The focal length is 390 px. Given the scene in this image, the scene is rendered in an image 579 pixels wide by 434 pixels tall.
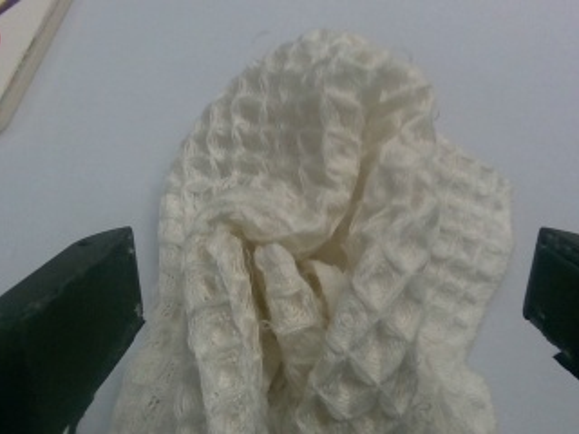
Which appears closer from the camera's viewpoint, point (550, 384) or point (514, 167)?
point (550, 384)

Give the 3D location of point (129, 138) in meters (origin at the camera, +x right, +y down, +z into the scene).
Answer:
(-0.074, -0.036, 0.183)

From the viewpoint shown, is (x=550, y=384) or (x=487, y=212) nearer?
(x=550, y=384)

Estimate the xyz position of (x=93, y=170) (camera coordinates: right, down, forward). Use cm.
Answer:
(-8.6, -2.0, 17.3)

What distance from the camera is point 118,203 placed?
16.8 cm

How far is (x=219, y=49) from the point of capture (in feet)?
0.711

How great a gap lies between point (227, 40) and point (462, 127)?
0.140 metres

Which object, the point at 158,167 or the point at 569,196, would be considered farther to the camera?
the point at 569,196

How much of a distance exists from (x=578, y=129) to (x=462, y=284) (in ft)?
0.468

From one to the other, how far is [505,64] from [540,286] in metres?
0.218

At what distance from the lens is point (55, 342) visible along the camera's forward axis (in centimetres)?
6.2

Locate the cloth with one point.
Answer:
(319, 263)

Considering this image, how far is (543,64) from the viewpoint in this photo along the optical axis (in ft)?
0.822

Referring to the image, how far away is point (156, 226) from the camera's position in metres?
0.165

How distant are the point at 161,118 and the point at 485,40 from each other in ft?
0.695

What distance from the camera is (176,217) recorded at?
0.154 m

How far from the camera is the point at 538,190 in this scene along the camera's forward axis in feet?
0.659

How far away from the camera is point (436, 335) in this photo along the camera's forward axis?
0.143 m
